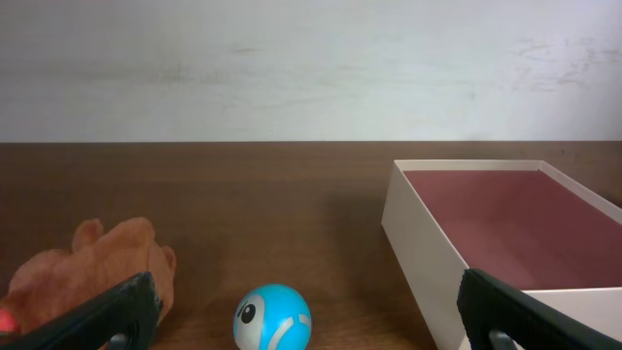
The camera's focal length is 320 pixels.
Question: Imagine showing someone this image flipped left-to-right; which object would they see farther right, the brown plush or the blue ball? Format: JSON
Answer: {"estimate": "the brown plush"}

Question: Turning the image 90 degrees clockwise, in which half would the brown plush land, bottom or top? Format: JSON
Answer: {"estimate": "top"}

